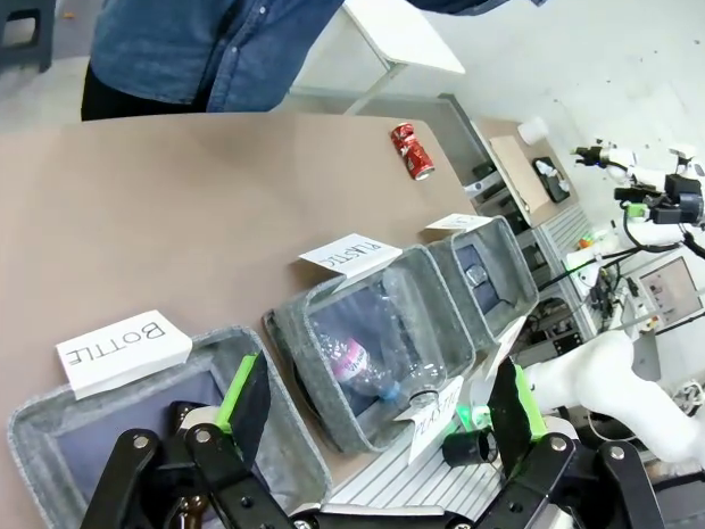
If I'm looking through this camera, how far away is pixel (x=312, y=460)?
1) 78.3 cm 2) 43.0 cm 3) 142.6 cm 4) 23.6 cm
2
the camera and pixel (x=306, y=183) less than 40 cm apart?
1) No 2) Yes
1
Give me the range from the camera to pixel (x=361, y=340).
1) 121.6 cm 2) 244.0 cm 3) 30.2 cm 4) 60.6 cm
4
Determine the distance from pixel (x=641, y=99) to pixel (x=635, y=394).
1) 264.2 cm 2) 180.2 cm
1
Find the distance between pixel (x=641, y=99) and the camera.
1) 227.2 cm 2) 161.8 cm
1
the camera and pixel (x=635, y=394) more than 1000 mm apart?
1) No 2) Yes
1
